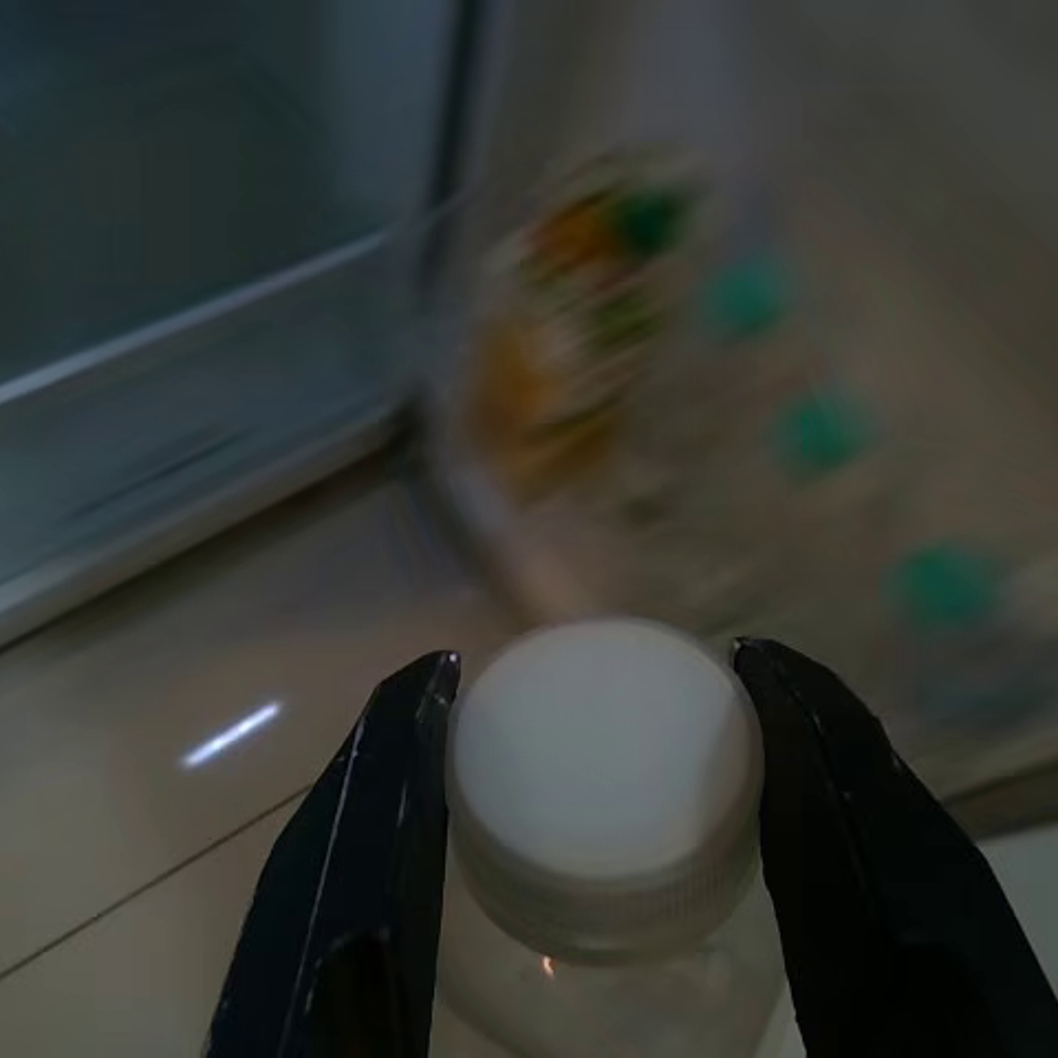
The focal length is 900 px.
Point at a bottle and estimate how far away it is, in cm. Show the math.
Pixel: (605, 913)
Opposite edges: (450, 838), (757, 838)
Size in pixels = 757 - 450 = 307 px
Actual size ≈ 3.2 cm
Distance from the camera = focal length · actual size / size in pixels = 900 · 3.2 / 307 = 9.4 cm
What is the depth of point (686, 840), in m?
0.088
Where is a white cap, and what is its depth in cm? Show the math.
Pixel: (605, 759)
Opposite edges: (605, 620), (605, 959)
Size in pixels = 959 - 620 = 339 px
Actual size ≈ 3.6 cm
Distance from the camera = focal length · actual size / size in pixels = 900 · 3.6 / 339 = 9.6 cm
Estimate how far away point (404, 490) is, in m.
0.830
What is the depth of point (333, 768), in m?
0.083
